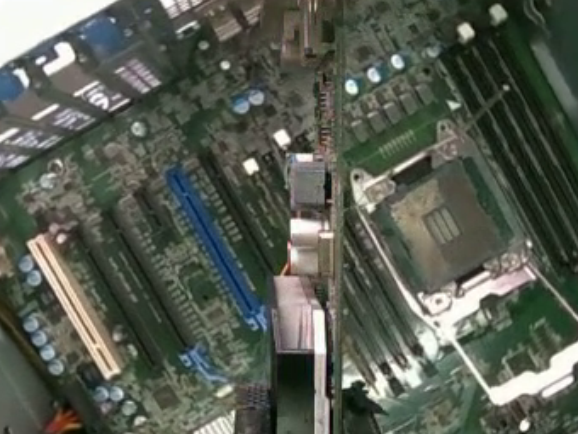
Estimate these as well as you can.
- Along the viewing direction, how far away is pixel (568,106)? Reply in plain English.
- Around 14.7 inches.
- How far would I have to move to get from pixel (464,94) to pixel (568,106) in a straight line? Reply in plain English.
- Looks like 2.3 inches.
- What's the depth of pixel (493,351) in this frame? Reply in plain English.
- 15.1 inches.
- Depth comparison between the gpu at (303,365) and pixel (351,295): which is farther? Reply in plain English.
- Looks like pixel (351,295).
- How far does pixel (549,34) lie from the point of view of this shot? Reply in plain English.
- Depth: 14.1 inches.
